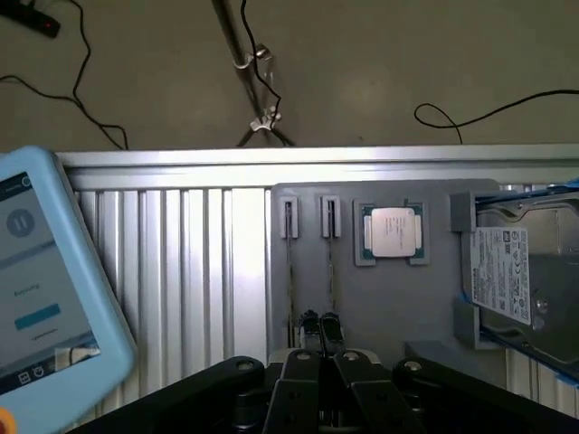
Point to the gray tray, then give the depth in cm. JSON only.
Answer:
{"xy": [425, 307], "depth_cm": 31.5}

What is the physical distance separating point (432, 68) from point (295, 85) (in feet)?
1.565

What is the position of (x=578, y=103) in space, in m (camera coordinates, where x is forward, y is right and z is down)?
(1.196, 0.983, -0.400)

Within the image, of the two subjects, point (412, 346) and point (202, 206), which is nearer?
point (412, 346)

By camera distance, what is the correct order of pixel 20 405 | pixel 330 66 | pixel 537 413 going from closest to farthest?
pixel 537 413 < pixel 20 405 < pixel 330 66

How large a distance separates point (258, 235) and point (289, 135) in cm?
91.8

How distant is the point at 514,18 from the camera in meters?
1.220

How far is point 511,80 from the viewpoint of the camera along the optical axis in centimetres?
120.9

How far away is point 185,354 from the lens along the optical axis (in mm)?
327

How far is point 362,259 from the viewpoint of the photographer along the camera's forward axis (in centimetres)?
30.8

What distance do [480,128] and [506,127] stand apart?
8.7cm

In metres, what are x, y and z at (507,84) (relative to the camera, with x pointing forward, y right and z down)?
(1.209, 0.752, -0.469)

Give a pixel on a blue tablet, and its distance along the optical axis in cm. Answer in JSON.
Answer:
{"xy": [45, 289], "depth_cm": 29.0}

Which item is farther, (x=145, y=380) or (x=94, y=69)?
(x=94, y=69)

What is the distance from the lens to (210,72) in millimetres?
1224

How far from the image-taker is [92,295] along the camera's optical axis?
28.8 cm

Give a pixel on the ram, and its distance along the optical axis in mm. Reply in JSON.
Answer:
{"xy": [330, 275], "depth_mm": 317}

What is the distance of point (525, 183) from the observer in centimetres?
32.7

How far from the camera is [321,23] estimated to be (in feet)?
3.992

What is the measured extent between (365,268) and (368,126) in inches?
38.46
